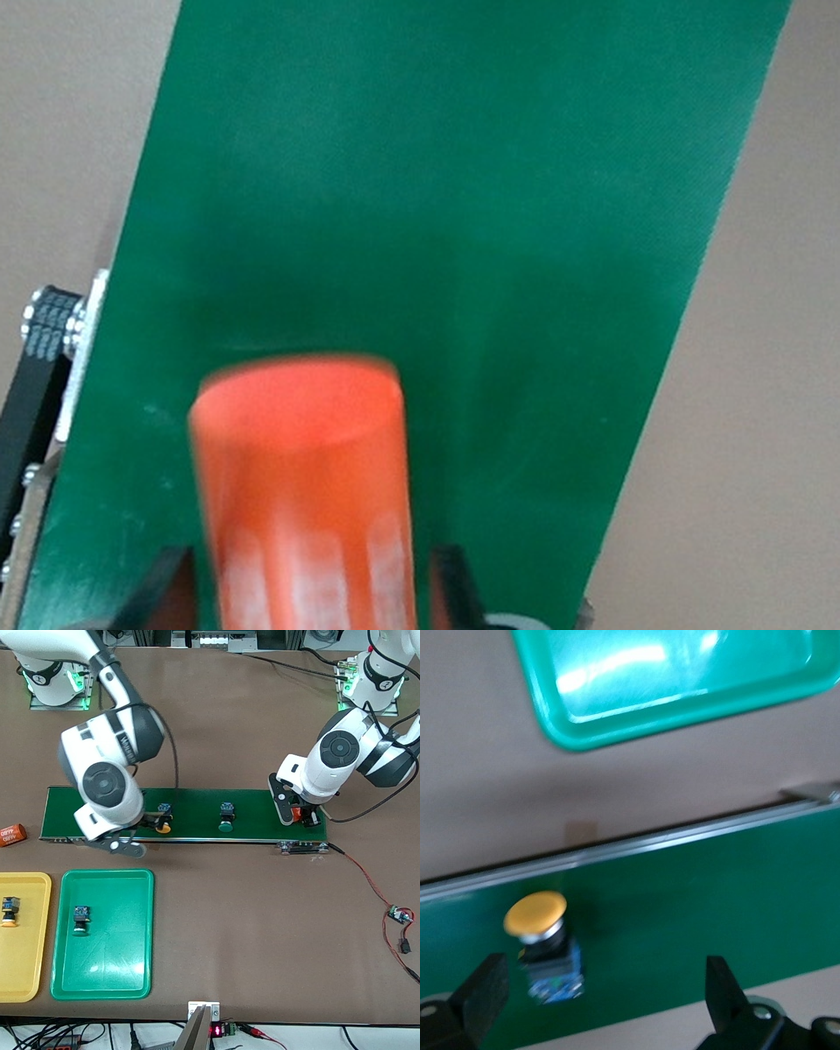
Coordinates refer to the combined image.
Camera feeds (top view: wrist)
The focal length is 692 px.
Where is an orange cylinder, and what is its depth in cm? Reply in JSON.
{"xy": [301, 509], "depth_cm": 12.8}
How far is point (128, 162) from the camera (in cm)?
23.8
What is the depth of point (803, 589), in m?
0.278
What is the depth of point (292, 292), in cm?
17.6
